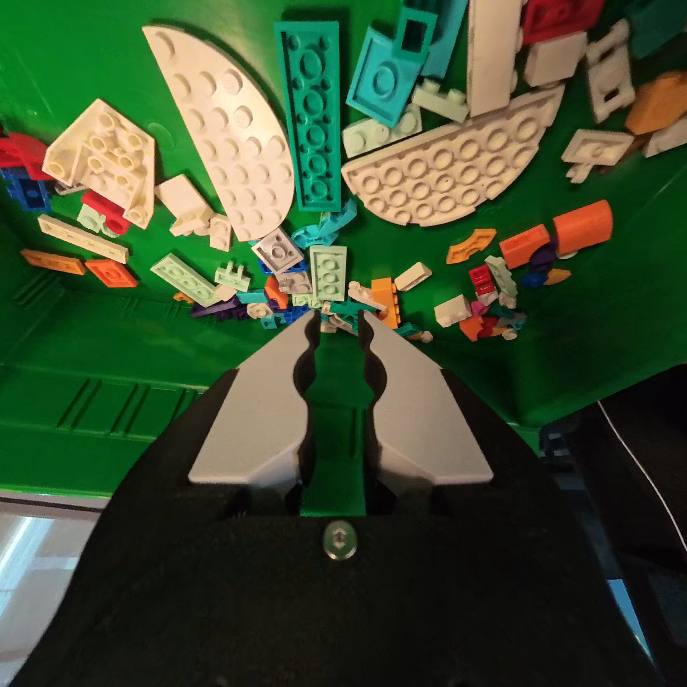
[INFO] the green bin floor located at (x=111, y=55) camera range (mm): 82
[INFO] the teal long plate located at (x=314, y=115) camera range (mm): 85
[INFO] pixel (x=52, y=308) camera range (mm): 160
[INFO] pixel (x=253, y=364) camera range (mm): 98
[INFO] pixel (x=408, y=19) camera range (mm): 69
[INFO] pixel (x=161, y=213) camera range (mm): 122
